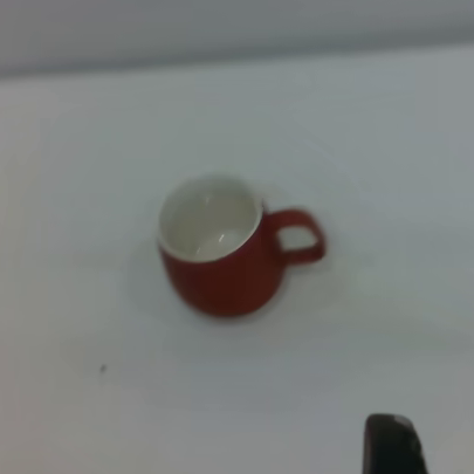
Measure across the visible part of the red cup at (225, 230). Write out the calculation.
Actual size ≈ 10.2 cm
Endpoints: (186, 182), (275, 291)
Size in the image = √((275 − 186)² + (291 − 182)²) = 141 px
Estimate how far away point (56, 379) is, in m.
0.522
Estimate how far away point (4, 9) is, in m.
0.652
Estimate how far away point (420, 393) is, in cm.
46.1
